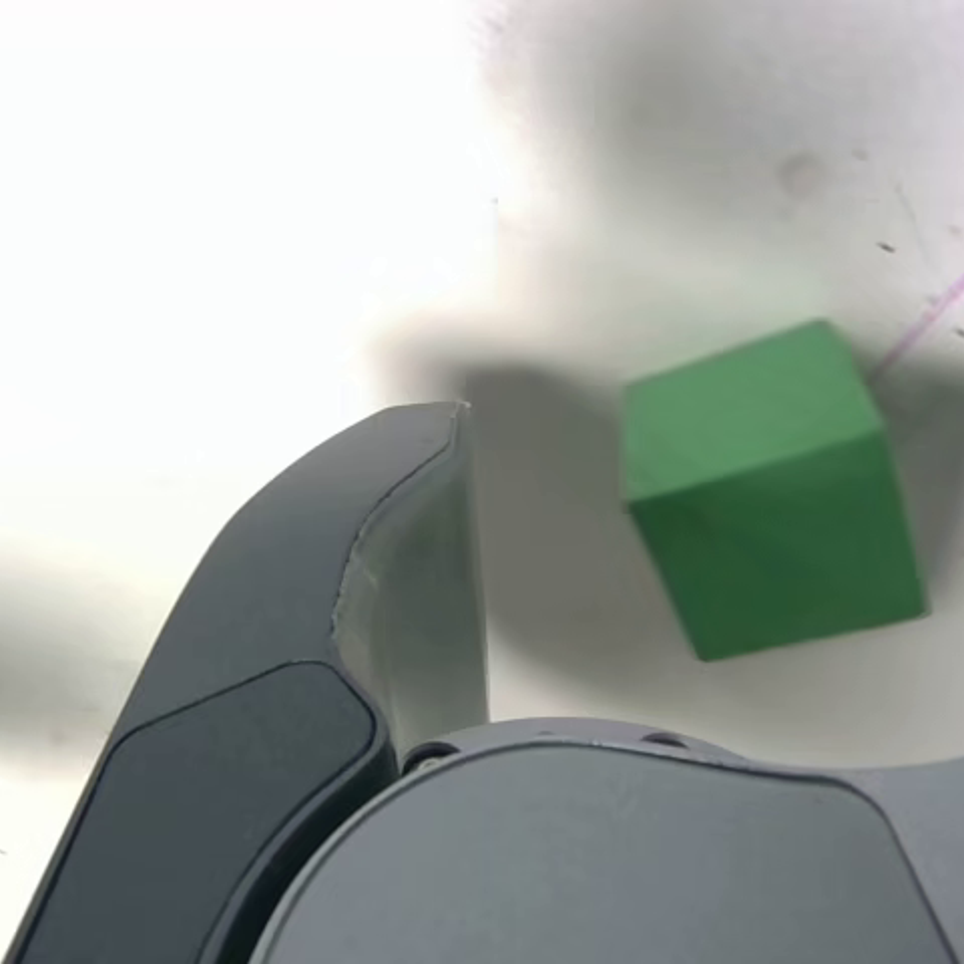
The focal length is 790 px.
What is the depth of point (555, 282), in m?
0.147
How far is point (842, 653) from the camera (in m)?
0.191
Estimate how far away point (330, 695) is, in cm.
7.1
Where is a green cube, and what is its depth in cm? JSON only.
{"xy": [758, 466], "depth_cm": 12.0}
